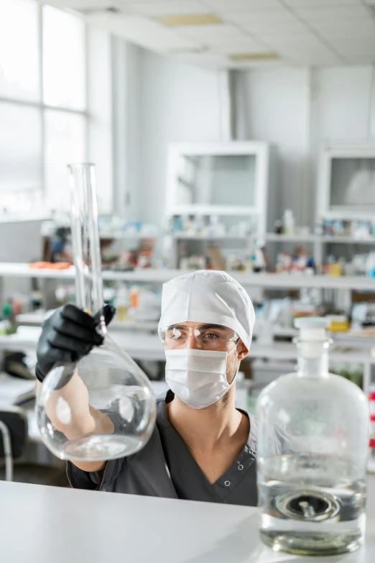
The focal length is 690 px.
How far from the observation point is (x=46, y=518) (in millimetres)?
618

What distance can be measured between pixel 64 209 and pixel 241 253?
180 centimetres

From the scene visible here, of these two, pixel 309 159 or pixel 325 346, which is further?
pixel 309 159

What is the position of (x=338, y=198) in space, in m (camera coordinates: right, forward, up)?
(1.56, 7.18, 0.85)

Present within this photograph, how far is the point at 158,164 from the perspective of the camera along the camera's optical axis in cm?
831

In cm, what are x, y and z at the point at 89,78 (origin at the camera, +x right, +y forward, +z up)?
(-111, 782, 228)

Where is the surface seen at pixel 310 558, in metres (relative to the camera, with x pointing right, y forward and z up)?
(0.10, 0.55, -0.22)

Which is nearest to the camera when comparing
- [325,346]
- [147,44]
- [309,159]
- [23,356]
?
[325,346]

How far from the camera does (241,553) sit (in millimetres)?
551

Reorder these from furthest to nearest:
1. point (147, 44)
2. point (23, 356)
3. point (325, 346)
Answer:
point (147, 44), point (23, 356), point (325, 346)

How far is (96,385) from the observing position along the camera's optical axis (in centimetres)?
61

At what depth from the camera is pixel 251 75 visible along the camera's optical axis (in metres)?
7.90

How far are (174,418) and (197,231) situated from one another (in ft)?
18.1

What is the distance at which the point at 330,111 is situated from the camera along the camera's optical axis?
7648 mm

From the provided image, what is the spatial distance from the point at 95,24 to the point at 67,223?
1.86 meters

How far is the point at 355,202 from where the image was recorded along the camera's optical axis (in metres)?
7.13

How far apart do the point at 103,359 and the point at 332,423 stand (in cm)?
21

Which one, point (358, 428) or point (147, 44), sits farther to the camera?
point (147, 44)

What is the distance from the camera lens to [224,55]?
6.64 m

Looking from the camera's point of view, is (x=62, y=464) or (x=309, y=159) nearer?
(x=62, y=464)

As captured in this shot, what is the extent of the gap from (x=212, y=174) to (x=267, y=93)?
121cm

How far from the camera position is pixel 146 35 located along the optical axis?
217 inches

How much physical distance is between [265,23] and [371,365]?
9.11 feet
